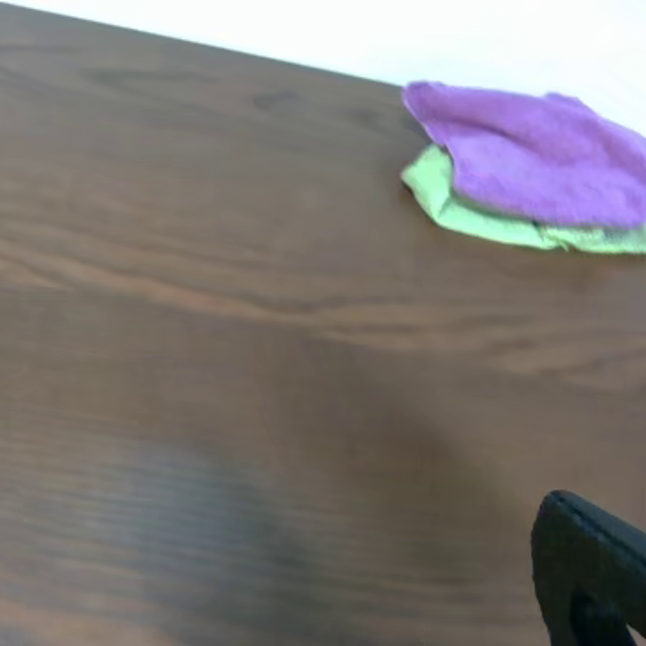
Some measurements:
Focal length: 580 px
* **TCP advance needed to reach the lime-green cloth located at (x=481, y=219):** 35.9 cm
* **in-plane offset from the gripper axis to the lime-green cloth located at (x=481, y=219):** 17.4 cm to the right and 4.2 cm down
